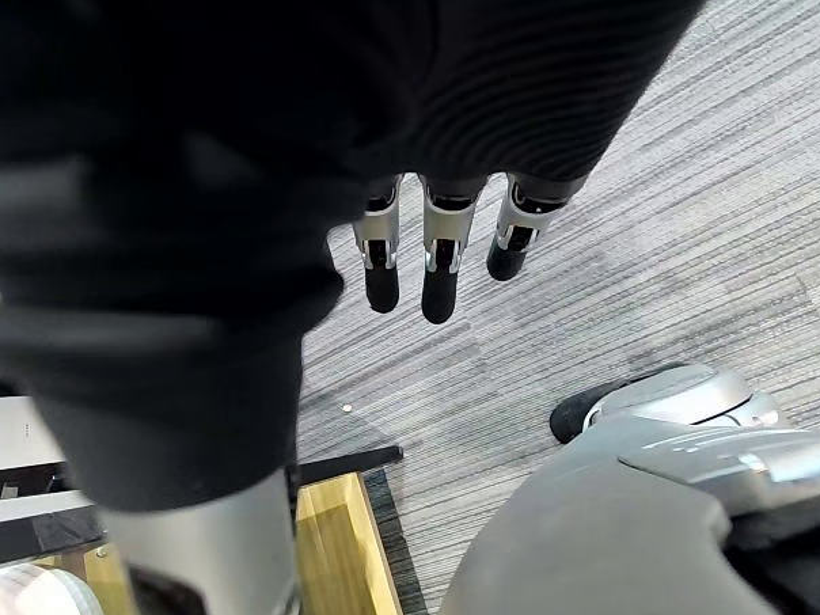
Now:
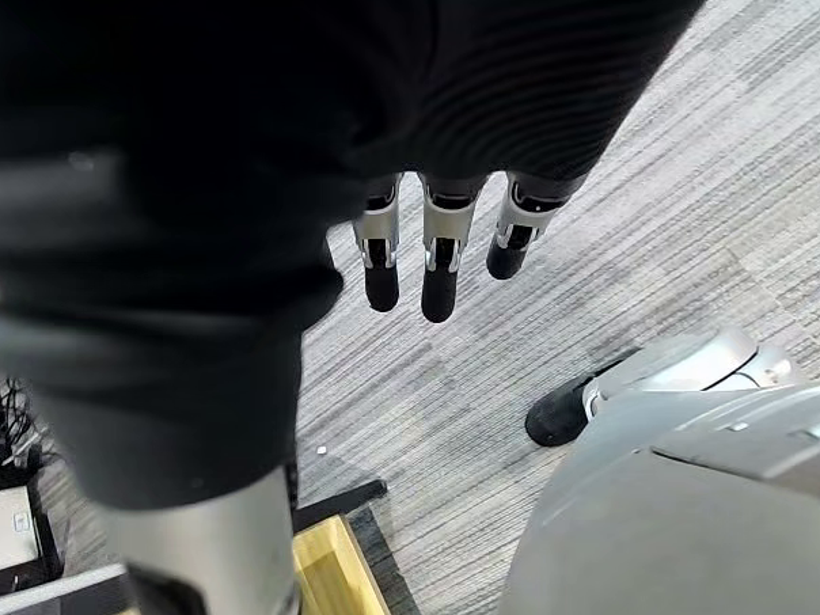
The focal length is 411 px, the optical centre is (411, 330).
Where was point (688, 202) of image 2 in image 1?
[766, 222]
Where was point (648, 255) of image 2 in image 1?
[712, 270]
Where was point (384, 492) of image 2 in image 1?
[400, 458]
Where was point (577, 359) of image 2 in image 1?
[615, 364]
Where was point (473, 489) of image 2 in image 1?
[486, 471]
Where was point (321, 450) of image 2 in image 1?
[346, 407]
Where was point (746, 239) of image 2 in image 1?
[819, 270]
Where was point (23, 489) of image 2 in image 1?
hidden
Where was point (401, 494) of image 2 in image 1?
[416, 463]
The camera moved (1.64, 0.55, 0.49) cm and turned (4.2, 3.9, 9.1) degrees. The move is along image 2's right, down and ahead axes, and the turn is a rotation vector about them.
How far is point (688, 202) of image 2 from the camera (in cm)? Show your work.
Same point in image 1: (766, 222)
Lens distortion: small
Corrected for the turn = (766, 222) rotated by (-4.2, -3.9, -9.1) degrees = (696, 210)
Shift in x = 696 − 688 = 8 px, too small to triangulate
Estimated depth ≈ 50.8 cm
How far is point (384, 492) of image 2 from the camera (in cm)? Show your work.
Same point in image 1: (400, 458)
Lens distortion: small
Corrected for the turn = (400, 458) rotated by (-4.2, -3.9, -9.1) degrees = (395, 495)
Shift in x = 395 − 384 = 11 px
Pixels from centre = 395 − 411 = -16 px
Depth = (focal length × move right − pixels from centre × move ahead) ÷ shift = (411 × 1.64 − (-16) × 0.49) ÷ 11 = (674.04 − (-7.84)) ÷ 11 = 681.88 ÷ 11 = 62.0 cm
